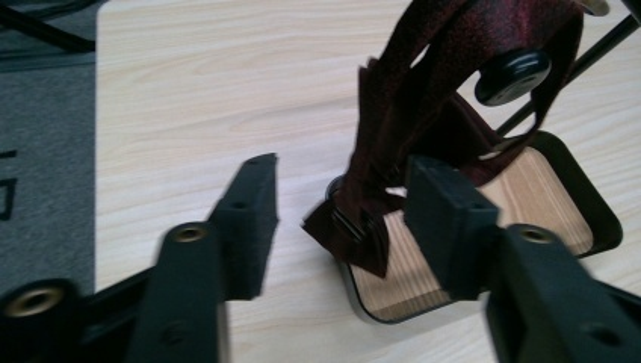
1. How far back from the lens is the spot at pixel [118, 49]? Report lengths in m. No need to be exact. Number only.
0.29
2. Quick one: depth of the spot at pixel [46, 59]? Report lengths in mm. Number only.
1014
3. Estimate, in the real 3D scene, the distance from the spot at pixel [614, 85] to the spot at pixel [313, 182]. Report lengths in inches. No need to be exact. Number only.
13
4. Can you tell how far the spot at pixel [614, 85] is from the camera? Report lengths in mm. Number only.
334
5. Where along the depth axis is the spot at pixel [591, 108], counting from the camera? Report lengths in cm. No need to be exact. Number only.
32
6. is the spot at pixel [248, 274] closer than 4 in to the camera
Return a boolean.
True
